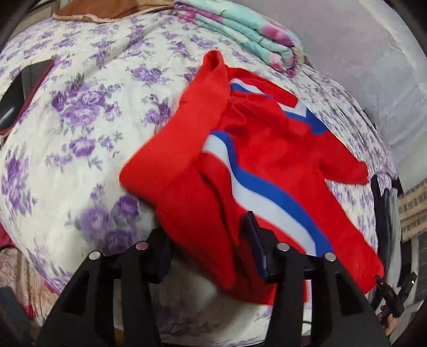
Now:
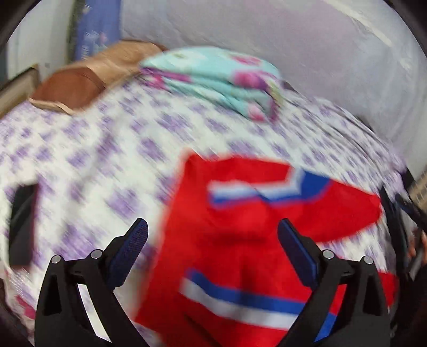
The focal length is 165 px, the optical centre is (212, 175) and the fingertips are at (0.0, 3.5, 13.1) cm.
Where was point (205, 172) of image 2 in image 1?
[229, 73]
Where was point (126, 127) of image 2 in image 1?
[157, 33]
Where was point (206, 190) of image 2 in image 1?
[230, 82]
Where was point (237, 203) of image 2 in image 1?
[256, 94]
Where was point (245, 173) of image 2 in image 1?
[263, 86]
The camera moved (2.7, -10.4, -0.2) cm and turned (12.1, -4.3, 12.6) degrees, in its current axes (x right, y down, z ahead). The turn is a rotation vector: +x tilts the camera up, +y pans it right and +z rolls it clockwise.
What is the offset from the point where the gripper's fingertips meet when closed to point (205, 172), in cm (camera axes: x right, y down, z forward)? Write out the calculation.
Same point in image 1: (229, 73)
Lens distortion: too large to triangulate
Estimated depth ≈ 24.5 cm
Right of the camera = (x - centre x) × depth / focal length = (205 - 212) × 24.5 / 165 = -1.0 cm
Down from the camera = (y - centre y) × depth / focal length = (172 - 175) × 24.5 / 165 = -0.4 cm
Offset = (right, down, depth) - fingertips = (-1.0, -0.4, 24.5) - (0.0, 3.5, 13.1) = (-1.0, -3.9, 11.4) cm
Would the fingertips close on that exact spot? no
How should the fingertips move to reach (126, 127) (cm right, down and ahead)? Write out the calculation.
Same point in image 1: (157, 33)
Lens distortion: too large to triangulate
Estimated depth ≈ 27.8 cm
Right of the camera ≈ -16.6 cm
Down from the camera ≈ -9.2 cm
Offset = (right, down, depth) - fingertips = (-16.6, -9.2, 27.8) - (0.0, 3.5, 13.1) = (-16.6, -12.7, 14.7) cm
Would the fingertips close on that exact spot? no
